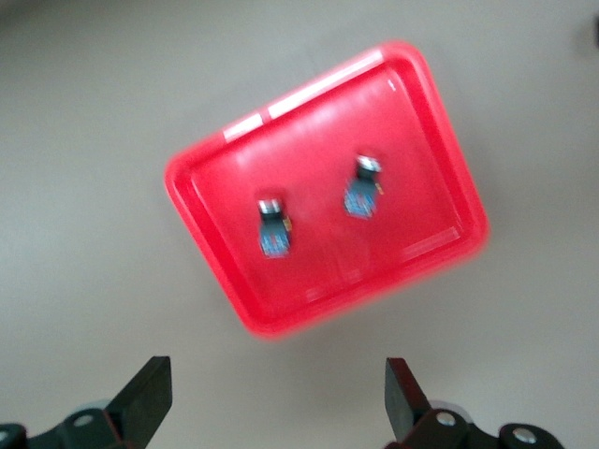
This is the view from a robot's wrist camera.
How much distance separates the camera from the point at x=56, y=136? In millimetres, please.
453
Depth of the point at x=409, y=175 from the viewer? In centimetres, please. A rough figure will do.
45
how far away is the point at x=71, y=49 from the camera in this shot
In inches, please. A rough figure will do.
17
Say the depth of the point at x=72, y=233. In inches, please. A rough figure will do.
19
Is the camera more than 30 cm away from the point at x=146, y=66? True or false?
true
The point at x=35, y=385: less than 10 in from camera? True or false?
false
